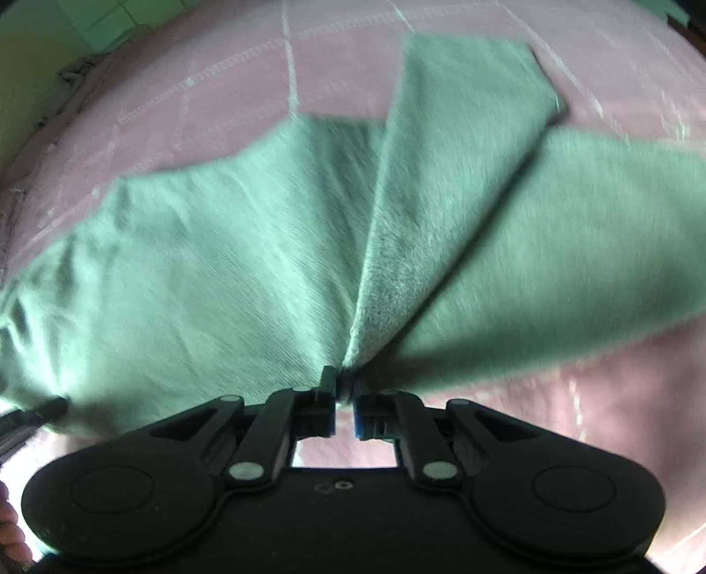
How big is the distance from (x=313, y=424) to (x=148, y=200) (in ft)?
0.886

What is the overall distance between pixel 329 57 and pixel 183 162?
206 millimetres

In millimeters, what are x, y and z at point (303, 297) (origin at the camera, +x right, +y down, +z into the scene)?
(-25, -1, 176)

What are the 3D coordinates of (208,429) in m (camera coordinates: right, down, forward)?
(-0.035, 0.032, 0.071)

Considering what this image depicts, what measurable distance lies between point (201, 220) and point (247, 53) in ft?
1.079

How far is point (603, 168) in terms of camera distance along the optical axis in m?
0.168

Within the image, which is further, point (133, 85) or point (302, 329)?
point (133, 85)

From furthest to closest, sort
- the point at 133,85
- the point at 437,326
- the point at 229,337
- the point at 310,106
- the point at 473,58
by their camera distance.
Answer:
the point at 133,85 > the point at 310,106 > the point at 473,58 > the point at 229,337 > the point at 437,326

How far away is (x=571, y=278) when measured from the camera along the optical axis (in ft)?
0.491

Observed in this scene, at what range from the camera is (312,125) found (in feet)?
0.669

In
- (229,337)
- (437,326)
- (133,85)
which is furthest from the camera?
(133,85)

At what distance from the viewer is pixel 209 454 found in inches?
2.45

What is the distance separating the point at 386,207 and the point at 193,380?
15.2 cm

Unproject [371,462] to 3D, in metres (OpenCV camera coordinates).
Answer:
(0.011, 0.079, 0.146)

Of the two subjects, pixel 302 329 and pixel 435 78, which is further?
pixel 435 78

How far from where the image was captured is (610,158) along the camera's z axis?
0.173m

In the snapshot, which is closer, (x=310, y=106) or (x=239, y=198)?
(x=239, y=198)

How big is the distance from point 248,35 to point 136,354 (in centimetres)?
50.8

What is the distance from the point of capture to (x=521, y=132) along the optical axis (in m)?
0.177

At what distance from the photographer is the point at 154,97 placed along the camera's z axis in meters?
0.373

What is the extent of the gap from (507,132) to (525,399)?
0.548 ft

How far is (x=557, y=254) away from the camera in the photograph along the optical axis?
6.10 inches

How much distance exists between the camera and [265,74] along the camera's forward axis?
31.5 centimetres
